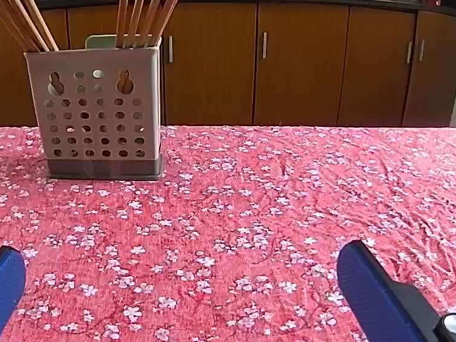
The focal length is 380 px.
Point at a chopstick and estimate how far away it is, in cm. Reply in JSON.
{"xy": [137, 13], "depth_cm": 32.3}
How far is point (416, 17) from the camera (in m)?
1.47
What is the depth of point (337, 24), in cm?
147.6
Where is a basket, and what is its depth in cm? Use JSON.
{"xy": [96, 96], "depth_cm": 36.3}
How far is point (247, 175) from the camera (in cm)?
41.3
